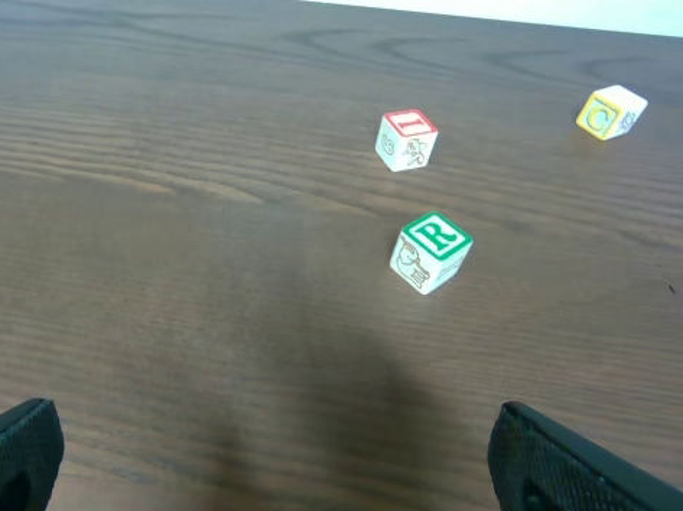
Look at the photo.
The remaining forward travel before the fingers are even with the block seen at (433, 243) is 0.165 metres.
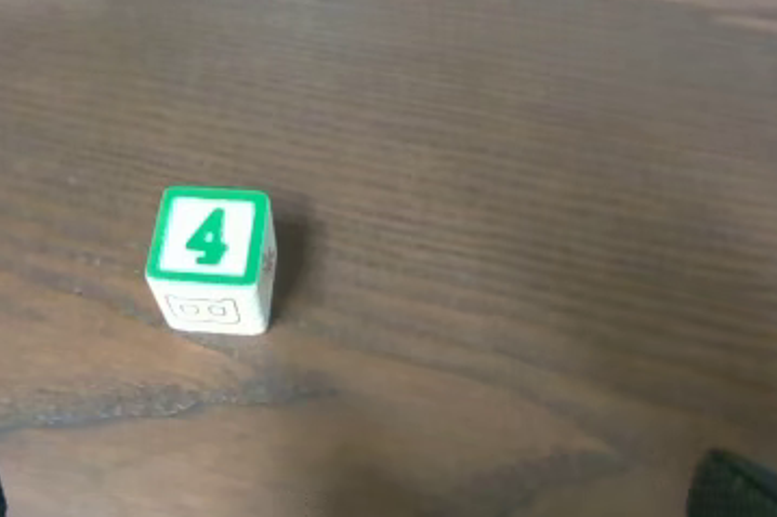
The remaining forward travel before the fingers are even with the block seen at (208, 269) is 0.091 metres.
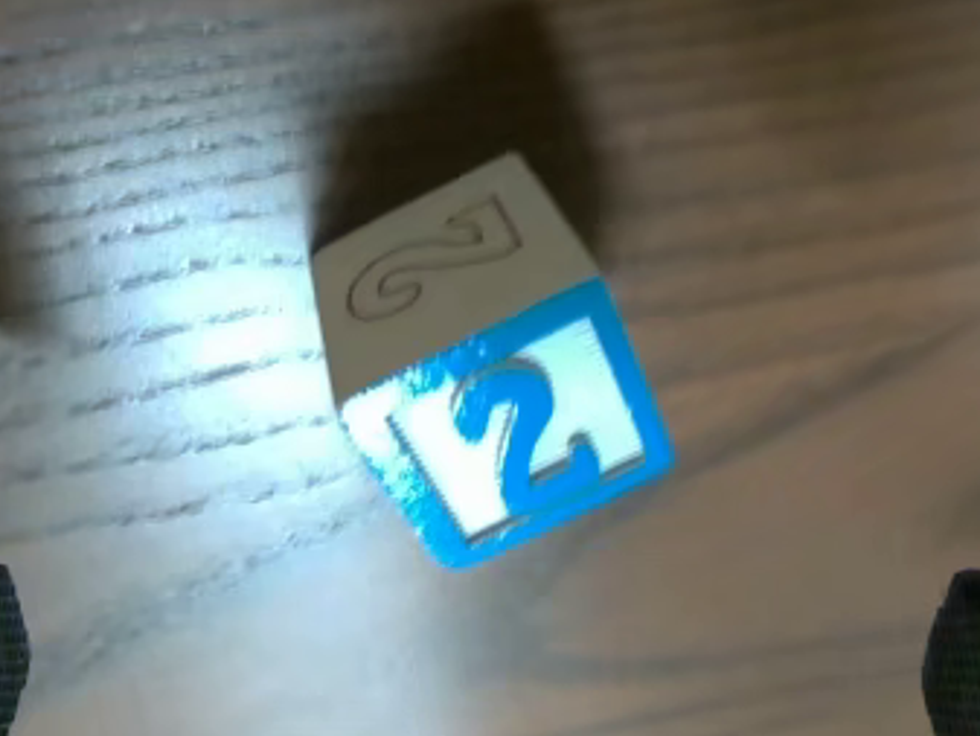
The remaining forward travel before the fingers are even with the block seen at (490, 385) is 0.010 metres.
